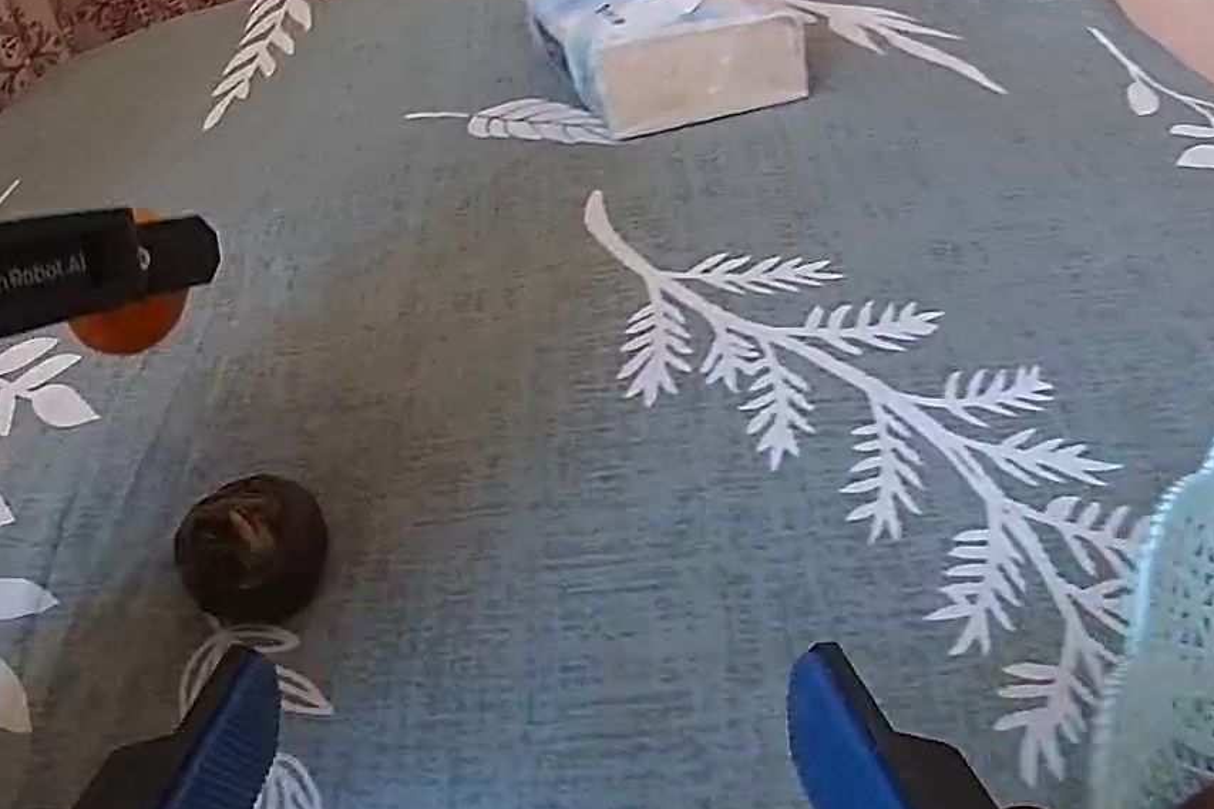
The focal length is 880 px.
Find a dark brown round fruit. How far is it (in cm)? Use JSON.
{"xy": [246, 546], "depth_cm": 20.0}
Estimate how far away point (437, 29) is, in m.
0.46
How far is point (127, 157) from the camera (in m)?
0.44
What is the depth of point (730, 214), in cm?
28.9
